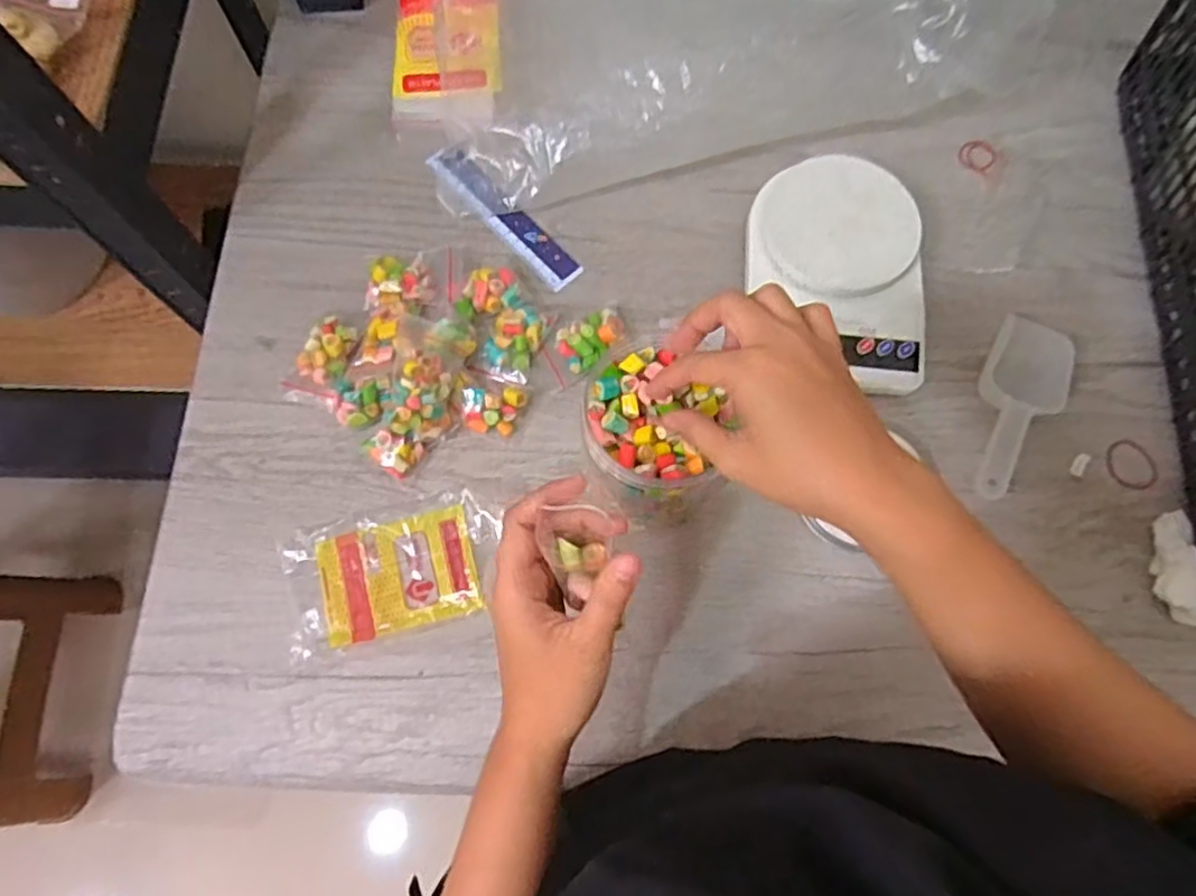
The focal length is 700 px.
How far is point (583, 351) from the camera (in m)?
0.499
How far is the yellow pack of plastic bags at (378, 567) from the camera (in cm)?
45.9
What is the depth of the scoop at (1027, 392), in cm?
49.9
